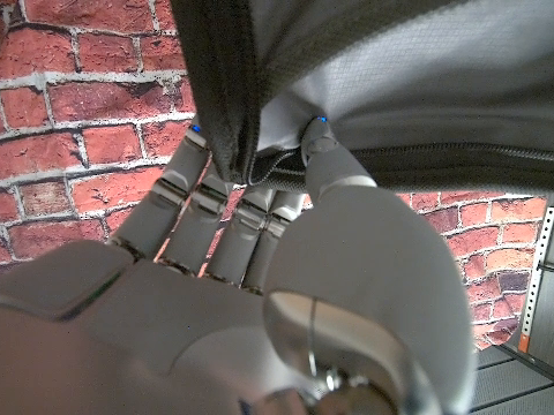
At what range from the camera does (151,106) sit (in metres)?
0.45

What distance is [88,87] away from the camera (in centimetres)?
40.1

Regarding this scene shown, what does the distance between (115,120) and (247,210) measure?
42.7cm

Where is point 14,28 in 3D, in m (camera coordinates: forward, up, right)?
(0.360, 0.254, -0.402)

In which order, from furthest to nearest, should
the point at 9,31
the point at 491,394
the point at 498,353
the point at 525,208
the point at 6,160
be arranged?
the point at 498,353 → the point at 491,394 → the point at 525,208 → the point at 6,160 → the point at 9,31

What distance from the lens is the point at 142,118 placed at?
44.4cm

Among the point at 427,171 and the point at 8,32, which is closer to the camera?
the point at 427,171

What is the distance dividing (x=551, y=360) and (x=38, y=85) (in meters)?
2.64

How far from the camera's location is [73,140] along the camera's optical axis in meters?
0.40

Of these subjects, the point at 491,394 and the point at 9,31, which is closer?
the point at 9,31

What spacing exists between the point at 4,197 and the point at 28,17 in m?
0.28

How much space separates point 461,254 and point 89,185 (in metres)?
0.93

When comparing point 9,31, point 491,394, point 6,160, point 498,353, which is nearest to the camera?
point 9,31

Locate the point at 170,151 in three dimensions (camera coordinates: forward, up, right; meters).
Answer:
(0.478, 0.099, -0.207)

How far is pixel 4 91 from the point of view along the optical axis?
379 mm

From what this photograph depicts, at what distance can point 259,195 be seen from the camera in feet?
0.41

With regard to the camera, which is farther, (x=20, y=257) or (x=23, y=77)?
(x=20, y=257)

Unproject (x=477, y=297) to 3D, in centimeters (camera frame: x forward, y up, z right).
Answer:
(80.6, -24.6, 57.6)

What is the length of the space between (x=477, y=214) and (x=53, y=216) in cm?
102.0

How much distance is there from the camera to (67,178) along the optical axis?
1.313 ft

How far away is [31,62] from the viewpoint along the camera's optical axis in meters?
0.37

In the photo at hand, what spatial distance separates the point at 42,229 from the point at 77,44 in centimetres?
30.1

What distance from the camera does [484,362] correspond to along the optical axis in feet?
5.93
